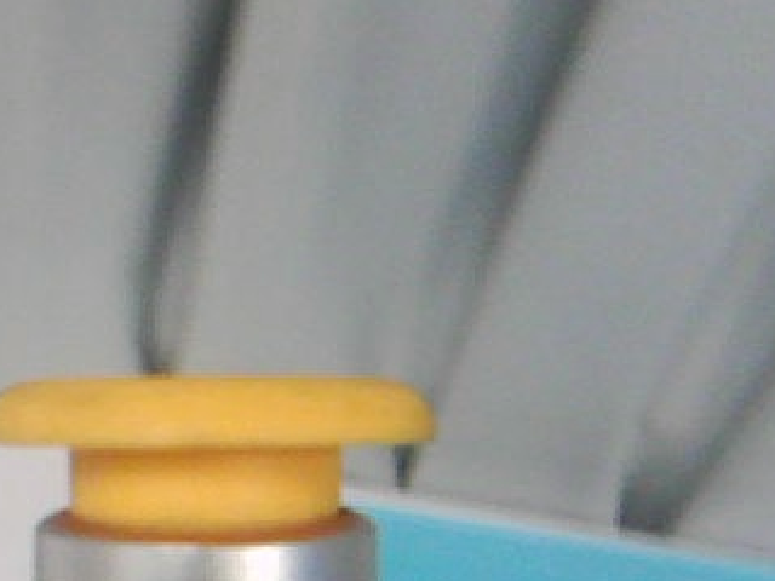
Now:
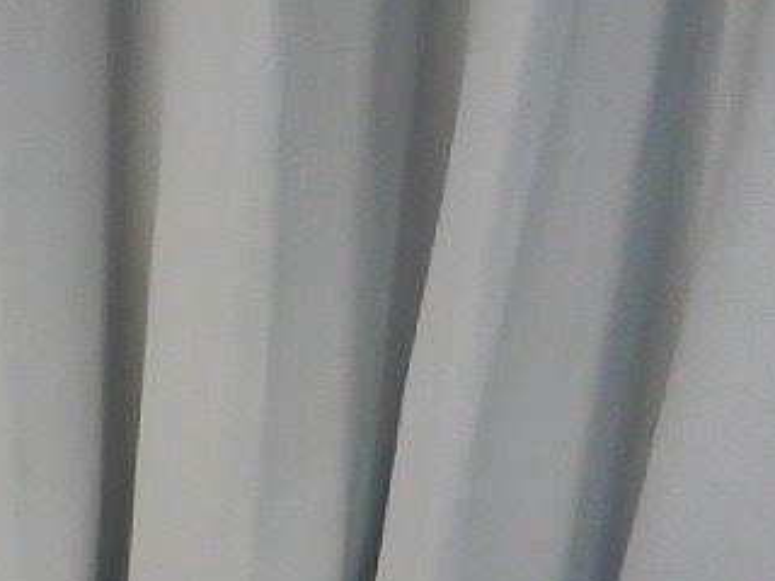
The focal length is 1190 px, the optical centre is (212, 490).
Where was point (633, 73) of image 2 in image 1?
out of view
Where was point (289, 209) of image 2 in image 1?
out of view
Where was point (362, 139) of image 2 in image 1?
out of view
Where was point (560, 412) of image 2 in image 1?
out of view
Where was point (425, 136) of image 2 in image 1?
out of view
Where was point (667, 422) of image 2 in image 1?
out of view
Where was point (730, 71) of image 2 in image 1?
out of view
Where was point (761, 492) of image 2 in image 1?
out of view
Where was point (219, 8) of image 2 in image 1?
out of view
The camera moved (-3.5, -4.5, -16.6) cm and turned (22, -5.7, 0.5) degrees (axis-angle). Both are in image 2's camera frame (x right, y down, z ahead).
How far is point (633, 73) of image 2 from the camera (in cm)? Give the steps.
Same point in image 1: out of view, so can't triangulate
Depth ≈ 47.9 cm
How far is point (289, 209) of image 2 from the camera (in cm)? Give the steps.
Same point in image 1: out of view, so can't triangulate
Depth ≈ 51.7 cm
